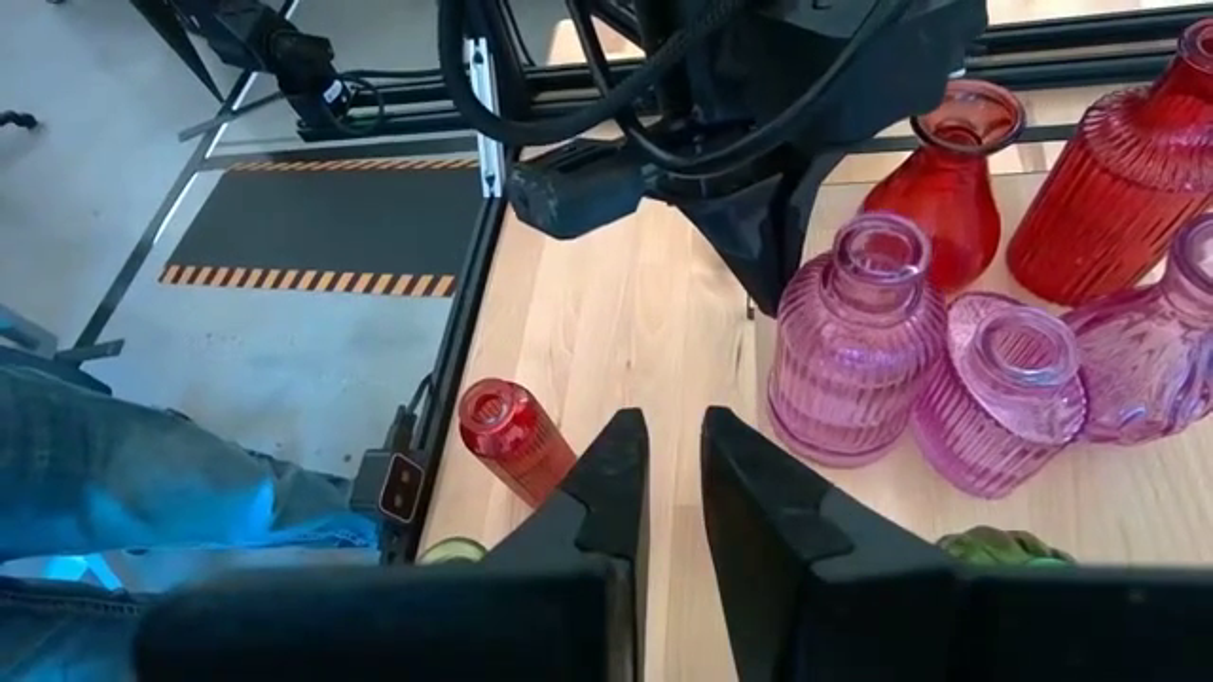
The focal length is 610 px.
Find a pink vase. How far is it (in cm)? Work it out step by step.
Location: (861, 305)
Opposite edges: (780, 328), (943, 351)
Size in pixels = √((943 - 780)² + (351 - 328)²) = 165 px
Real size ≈ 6.1 cm
Depth = focal length × real size / size in pixels = 610 × 6.1 / 165 = 22.6 cm
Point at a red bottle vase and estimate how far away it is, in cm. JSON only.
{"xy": [937, 192], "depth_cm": 28.5}
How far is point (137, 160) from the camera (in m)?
2.206
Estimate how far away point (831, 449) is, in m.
0.280
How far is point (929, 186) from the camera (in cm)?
28.6
